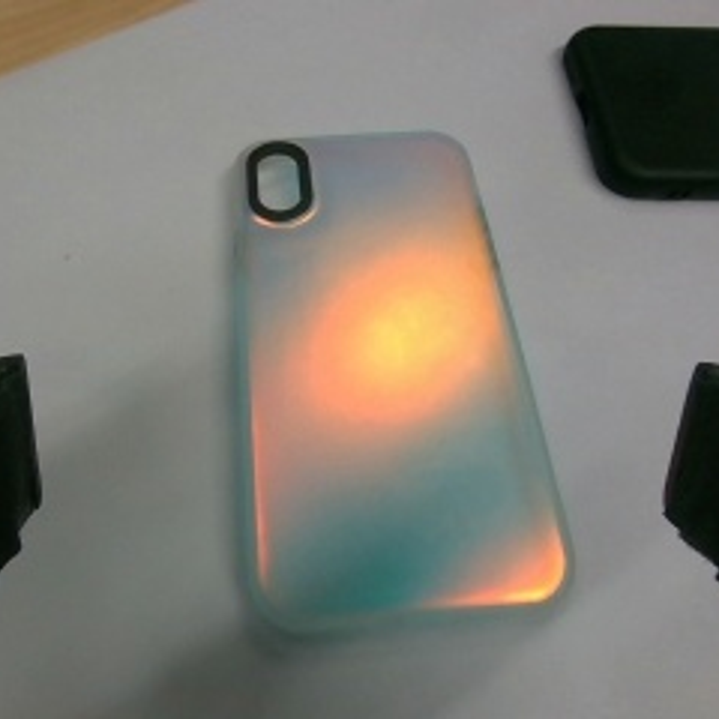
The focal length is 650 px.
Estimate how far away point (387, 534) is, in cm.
15.7
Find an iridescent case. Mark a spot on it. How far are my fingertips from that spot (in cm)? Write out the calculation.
Where the fingertips would meet: at (346, 403), depth ~ 11.4 cm
Iridescent case: at (402, 513), depth ~ 16.0 cm
Forward = object depth - fingertip depth = 16.0 - 11.4 = 4.6 cm
Right of the fingertips ~ 1.8 cm
Down from the fingertips ~ 3.0 cm
Total distance = sqrt(forward**2 + right**2 + down**2) = sqrt(4.6**2 + 1.8**2 + 3.0**2) = 5.8 cm
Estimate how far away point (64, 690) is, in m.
0.14
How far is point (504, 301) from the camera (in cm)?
18.8
